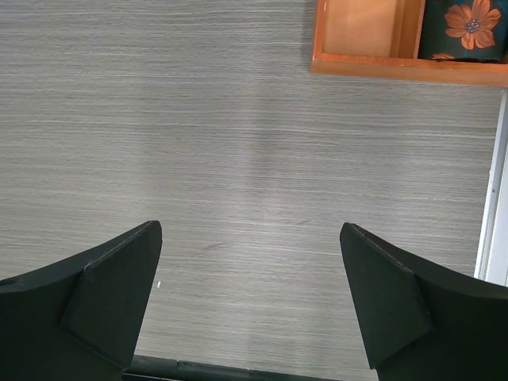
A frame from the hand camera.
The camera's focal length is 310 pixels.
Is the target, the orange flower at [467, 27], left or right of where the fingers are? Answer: right
